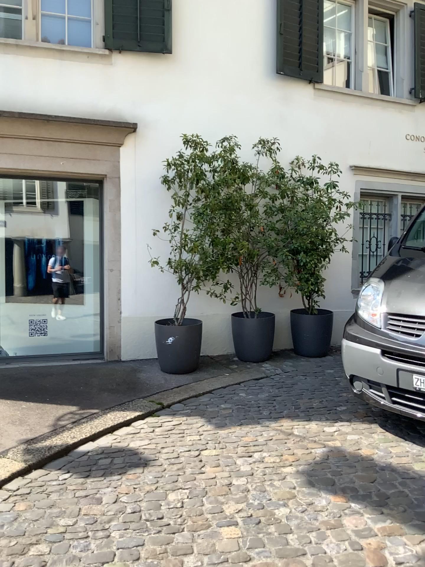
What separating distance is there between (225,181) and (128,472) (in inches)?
121

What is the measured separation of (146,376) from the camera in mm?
4891

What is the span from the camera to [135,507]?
2506mm

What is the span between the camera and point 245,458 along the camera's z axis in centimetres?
305

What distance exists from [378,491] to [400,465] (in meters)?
0.41

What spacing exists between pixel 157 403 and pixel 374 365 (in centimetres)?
185

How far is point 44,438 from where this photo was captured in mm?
3373

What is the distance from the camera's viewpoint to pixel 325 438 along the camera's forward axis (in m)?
3.33

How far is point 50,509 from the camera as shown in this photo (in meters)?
2.50

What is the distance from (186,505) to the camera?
2510 mm

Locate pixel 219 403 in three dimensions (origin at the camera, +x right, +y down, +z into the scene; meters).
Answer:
(0.05, 1.07, 4.14)

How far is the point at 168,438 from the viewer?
341 centimetres

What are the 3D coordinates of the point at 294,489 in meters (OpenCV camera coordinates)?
(0.45, 1.16, 2.63)

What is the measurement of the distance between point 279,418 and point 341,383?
1.14 meters

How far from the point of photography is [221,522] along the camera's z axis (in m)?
2.34

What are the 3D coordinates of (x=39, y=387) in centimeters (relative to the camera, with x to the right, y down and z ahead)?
(-166, 101, 452)
